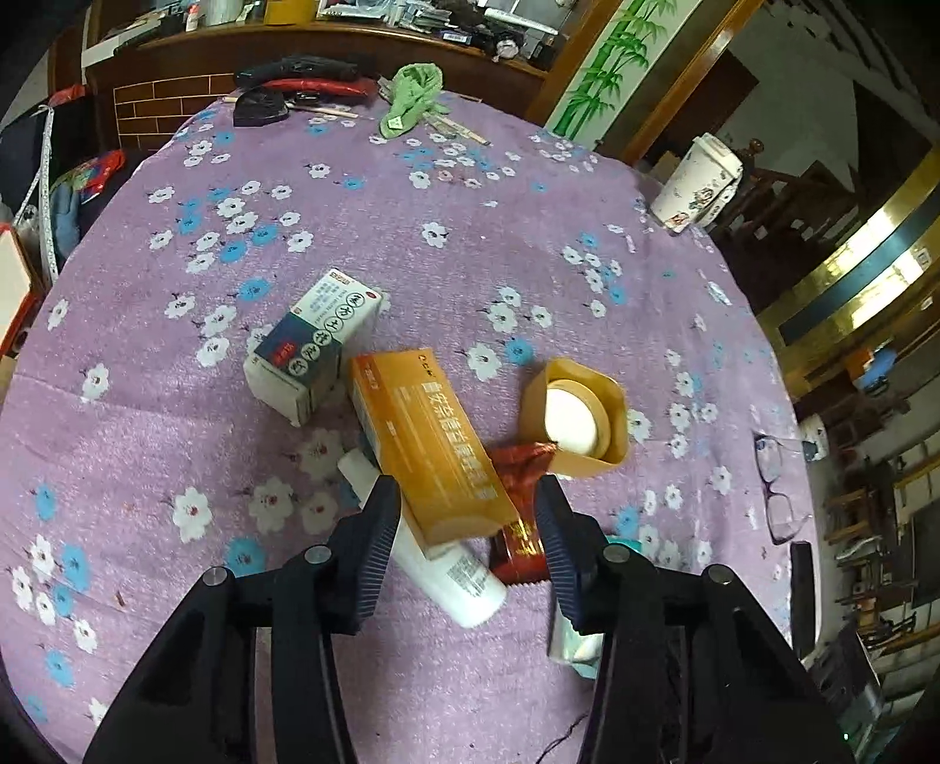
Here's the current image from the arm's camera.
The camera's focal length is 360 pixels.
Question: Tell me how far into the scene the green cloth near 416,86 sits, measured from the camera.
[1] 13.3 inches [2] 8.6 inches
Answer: 1

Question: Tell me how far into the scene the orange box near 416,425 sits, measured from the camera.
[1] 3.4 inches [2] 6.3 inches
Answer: 2

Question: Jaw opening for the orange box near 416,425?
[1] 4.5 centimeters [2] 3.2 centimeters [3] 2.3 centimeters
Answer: 1

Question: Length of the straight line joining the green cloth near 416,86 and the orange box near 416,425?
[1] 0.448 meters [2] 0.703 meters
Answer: 1

